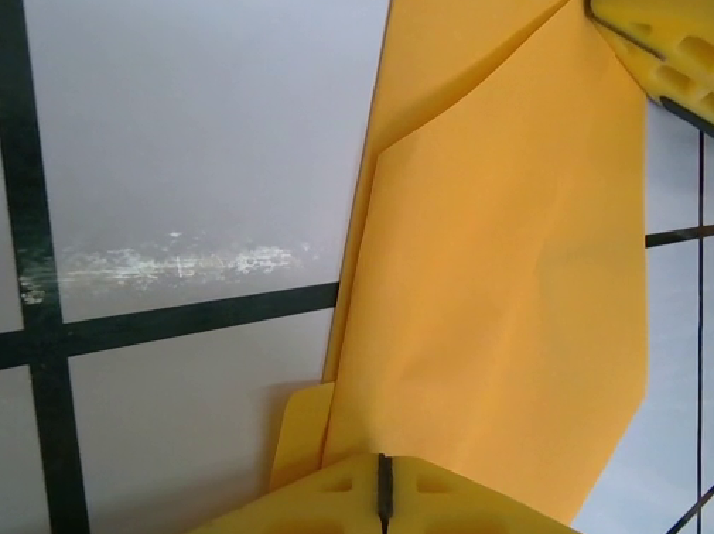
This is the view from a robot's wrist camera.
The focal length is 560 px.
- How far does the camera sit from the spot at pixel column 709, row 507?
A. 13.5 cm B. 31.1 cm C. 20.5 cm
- C.
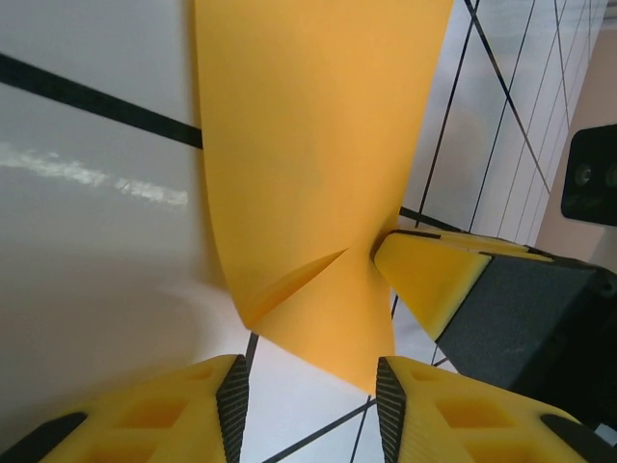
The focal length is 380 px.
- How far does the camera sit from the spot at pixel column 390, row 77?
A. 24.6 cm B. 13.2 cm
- B.
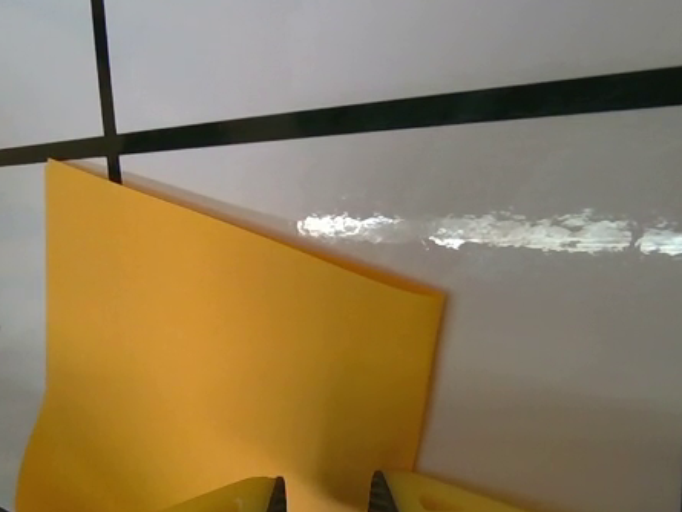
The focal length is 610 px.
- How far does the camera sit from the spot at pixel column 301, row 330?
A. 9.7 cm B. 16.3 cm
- A.
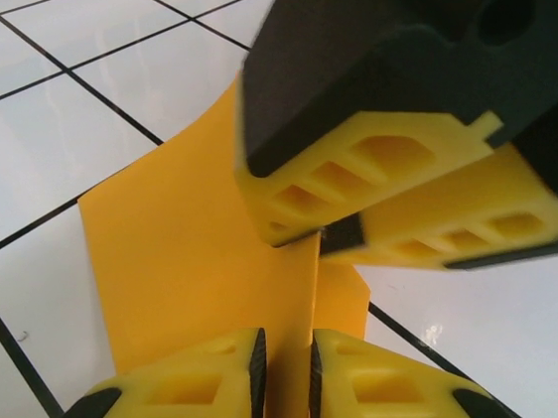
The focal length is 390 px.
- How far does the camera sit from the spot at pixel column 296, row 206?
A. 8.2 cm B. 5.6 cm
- A.
